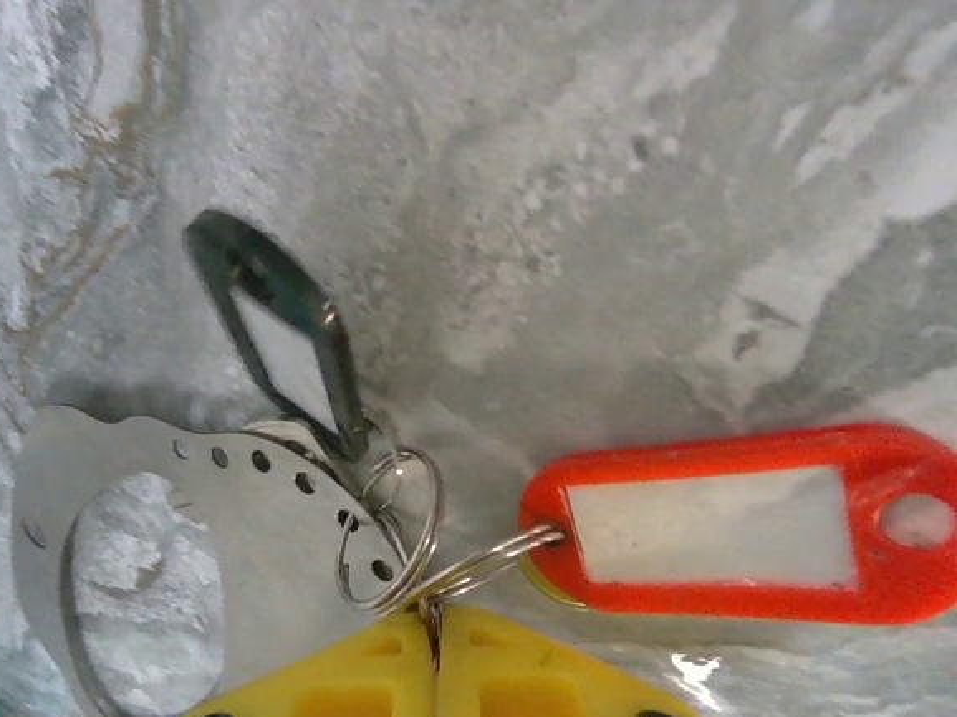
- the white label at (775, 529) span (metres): 0.03
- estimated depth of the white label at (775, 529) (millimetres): 73
